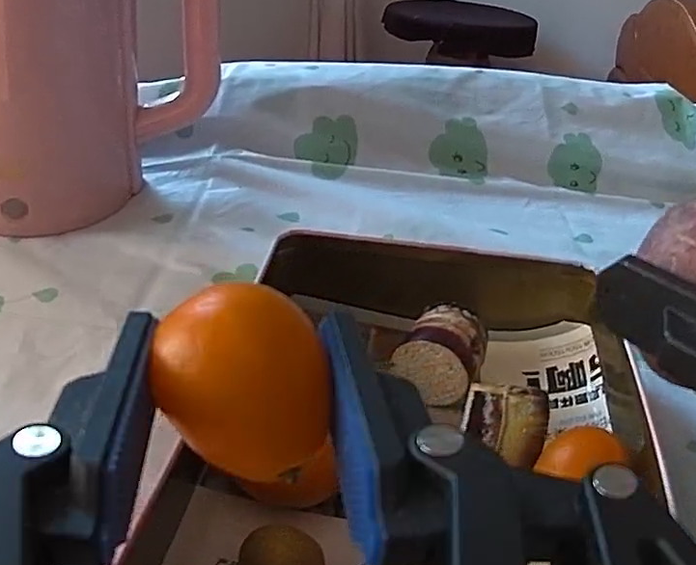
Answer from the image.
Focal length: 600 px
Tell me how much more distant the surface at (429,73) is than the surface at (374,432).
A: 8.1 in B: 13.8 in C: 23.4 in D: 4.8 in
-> B
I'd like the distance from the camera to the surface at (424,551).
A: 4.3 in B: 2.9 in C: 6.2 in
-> B
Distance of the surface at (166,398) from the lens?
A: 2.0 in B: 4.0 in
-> B
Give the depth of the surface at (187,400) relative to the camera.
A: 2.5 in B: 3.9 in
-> B
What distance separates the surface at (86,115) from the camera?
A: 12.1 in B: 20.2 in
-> A
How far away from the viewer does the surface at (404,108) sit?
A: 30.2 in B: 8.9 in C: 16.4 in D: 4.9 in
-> C
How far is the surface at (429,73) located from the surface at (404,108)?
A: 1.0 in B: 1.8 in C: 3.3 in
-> B
